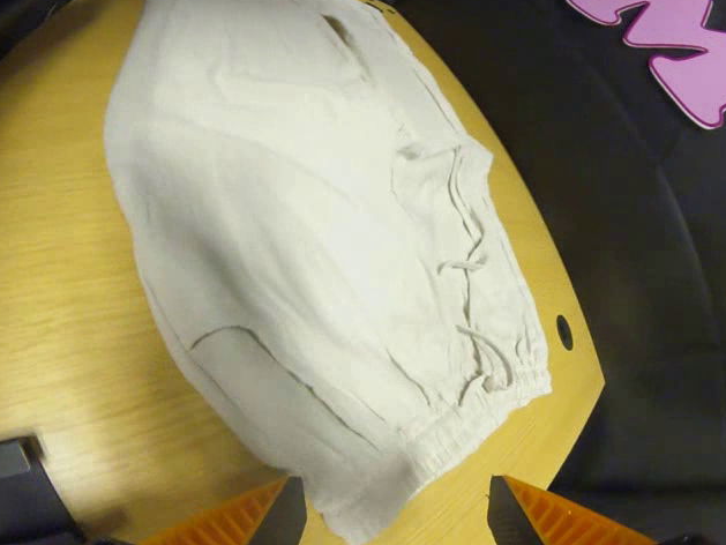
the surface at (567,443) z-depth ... 345 millimeters
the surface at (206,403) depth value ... 141 millimeters
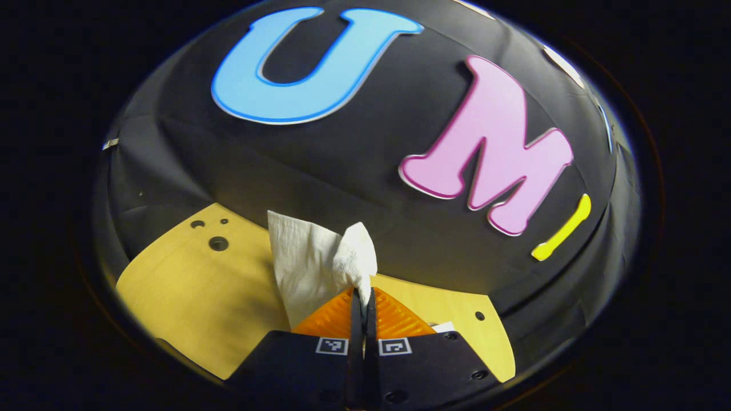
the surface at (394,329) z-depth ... 75 millimeters
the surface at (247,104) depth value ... 209 millimeters
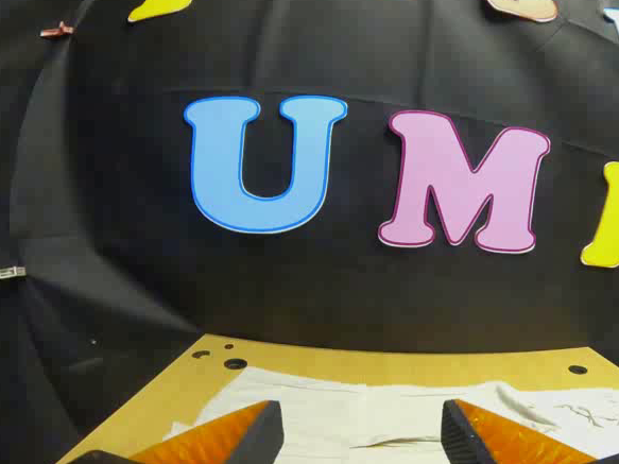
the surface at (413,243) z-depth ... 666 millimeters
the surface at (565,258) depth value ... 611 millimeters
